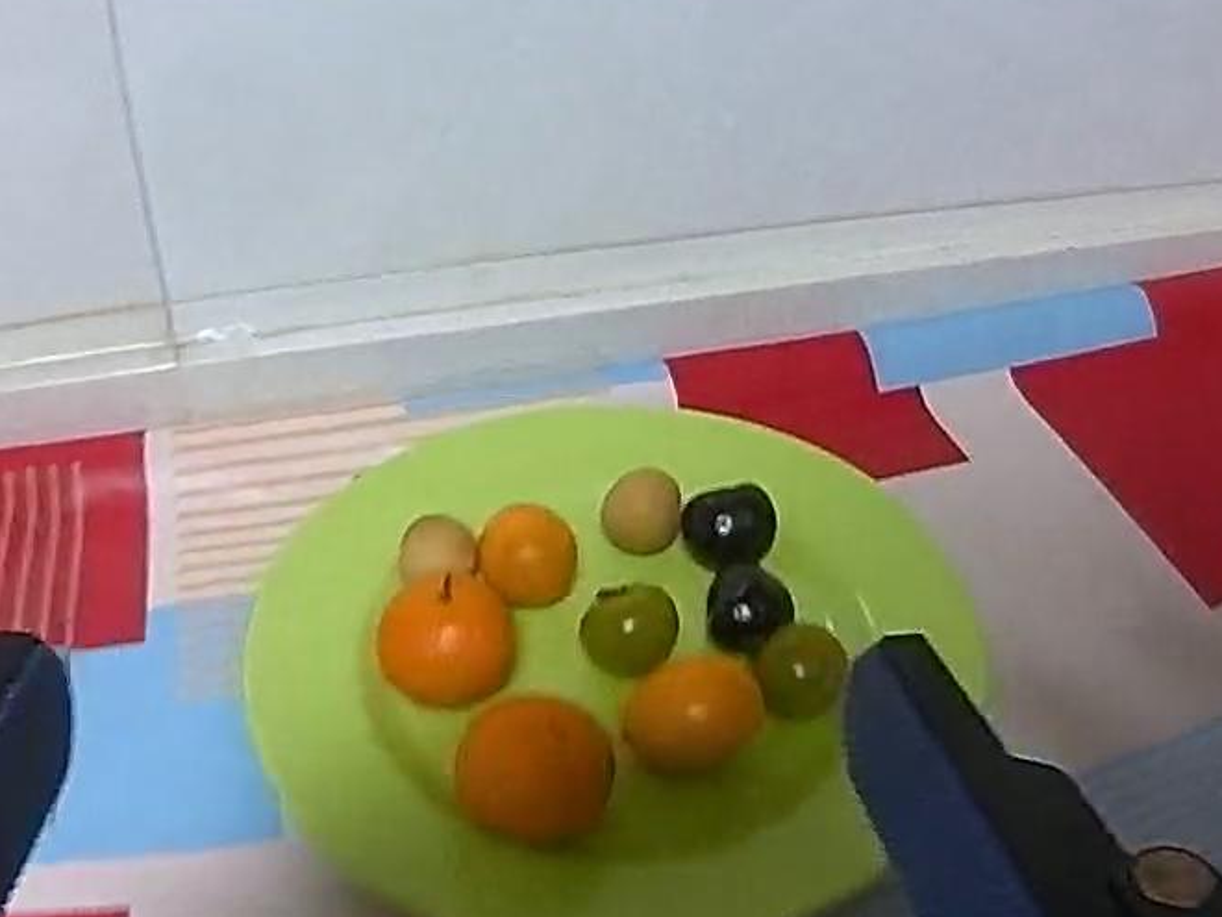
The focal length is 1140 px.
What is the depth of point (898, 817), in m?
0.097
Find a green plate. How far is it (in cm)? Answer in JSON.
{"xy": [723, 862], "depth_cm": 26.1}
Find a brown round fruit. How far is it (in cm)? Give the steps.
Position in the image: (537, 762)
Edges: (460, 743), (610, 793)
Apparent size = sqrt((610 - 460)^2 + (793 - 743)^2) = 158 px
True size ≈ 3.9 cm
Depth = focal length * true size / apparent size = 1140 * 3.9 / 158 = 28.1 cm
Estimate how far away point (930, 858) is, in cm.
8.8
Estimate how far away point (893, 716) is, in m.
0.101
